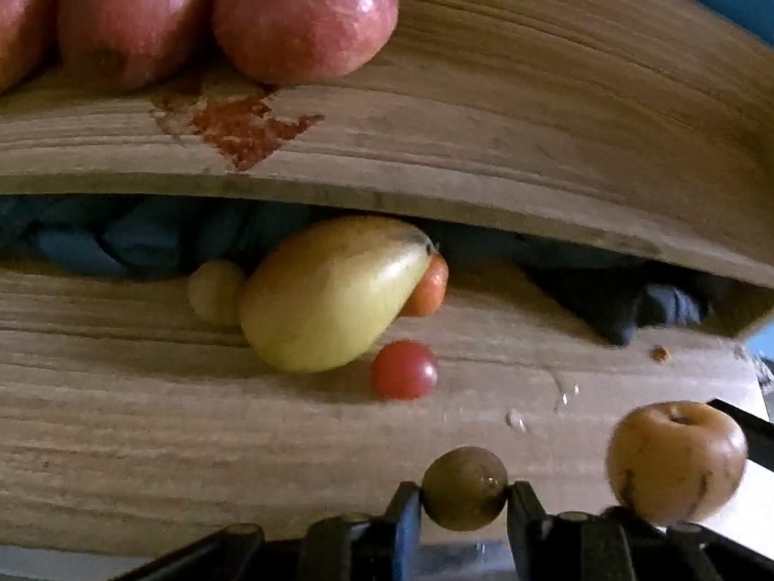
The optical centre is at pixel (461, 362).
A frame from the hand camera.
Operator: Compute the position of the red stain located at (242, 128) relative to the camera in m. Axis convention: x right, y down, z forward.
Robot: (-0.078, -0.084, 0.158)
